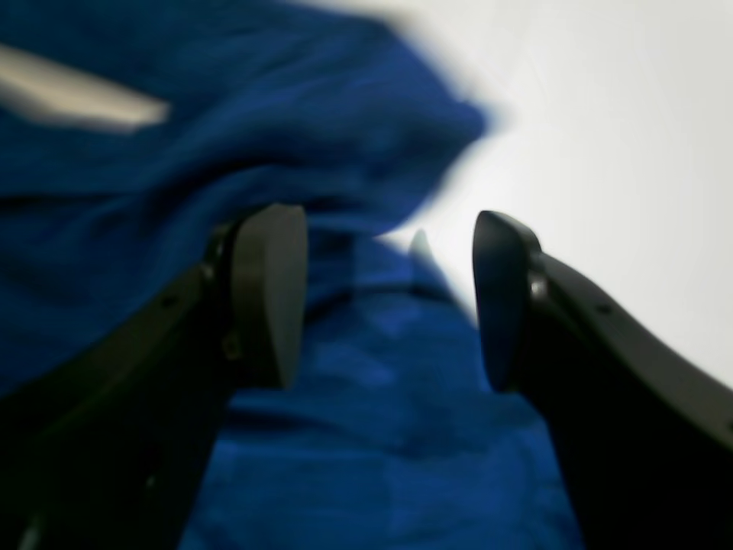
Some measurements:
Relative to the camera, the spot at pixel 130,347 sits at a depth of 7cm.
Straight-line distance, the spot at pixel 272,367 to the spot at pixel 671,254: 18cm.
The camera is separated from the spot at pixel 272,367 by 9cm.
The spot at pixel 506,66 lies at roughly 17cm from the camera.
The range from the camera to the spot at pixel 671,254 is 18cm.
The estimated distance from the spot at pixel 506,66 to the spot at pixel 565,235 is 7cm.
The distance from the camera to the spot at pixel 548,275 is 8cm.
